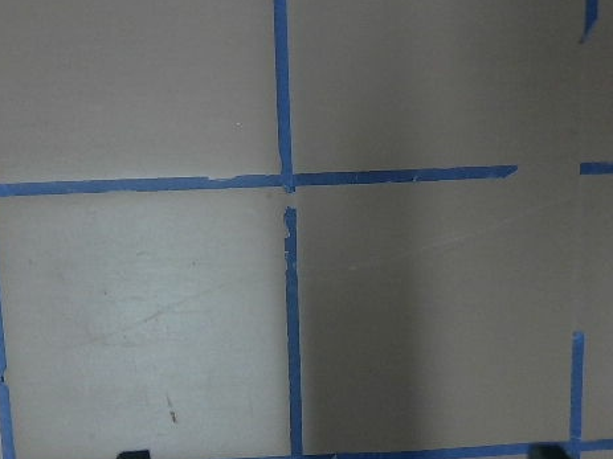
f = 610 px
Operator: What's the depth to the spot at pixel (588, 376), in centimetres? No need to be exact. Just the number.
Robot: 53
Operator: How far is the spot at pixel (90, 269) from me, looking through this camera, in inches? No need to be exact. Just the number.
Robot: 19
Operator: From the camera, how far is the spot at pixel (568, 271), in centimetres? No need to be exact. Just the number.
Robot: 52
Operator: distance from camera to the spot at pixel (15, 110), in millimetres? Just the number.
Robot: 474
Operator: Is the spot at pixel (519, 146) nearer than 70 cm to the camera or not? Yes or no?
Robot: yes
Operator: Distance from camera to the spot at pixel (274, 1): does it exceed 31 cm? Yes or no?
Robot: yes
